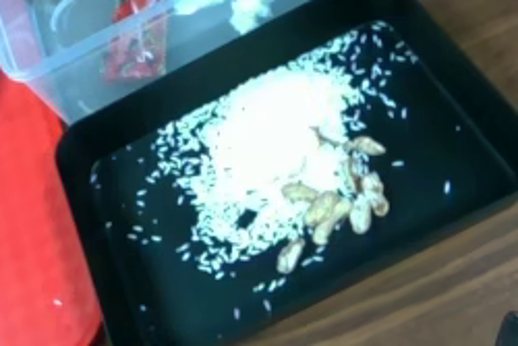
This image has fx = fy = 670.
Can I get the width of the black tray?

18.2cm.

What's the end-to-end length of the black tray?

27.0cm.

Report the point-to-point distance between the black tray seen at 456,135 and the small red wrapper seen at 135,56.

21.4cm.

